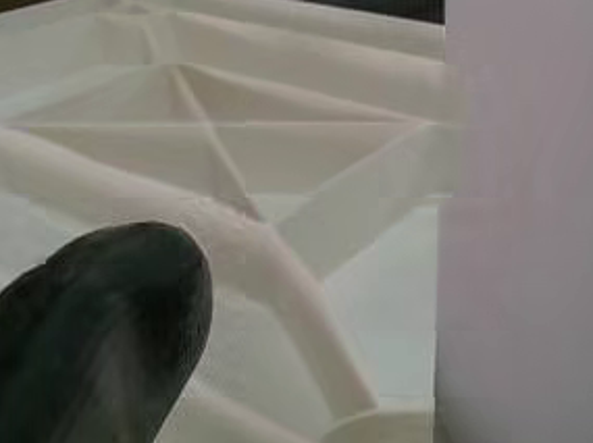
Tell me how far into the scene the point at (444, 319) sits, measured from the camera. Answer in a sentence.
The range from the camera to the point at (444, 319) is 7.2 cm.
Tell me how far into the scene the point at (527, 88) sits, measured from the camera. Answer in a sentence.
The range from the camera to the point at (527, 88) is 5.9 cm.
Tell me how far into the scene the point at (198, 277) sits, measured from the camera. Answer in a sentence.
The range from the camera to the point at (198, 277) is 9.3 cm.
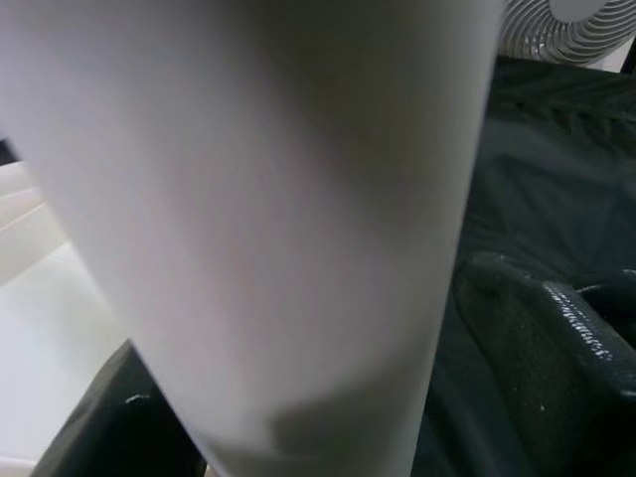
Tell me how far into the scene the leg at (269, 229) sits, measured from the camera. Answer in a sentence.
The range from the camera to the leg at (269, 229) is 5.4 cm.
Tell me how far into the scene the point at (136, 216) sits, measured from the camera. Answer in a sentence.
The range from the camera to the point at (136, 216) is 5.4 cm.
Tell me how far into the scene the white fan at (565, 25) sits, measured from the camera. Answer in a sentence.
The range from the camera to the white fan at (565, 25) is 37.9 cm.
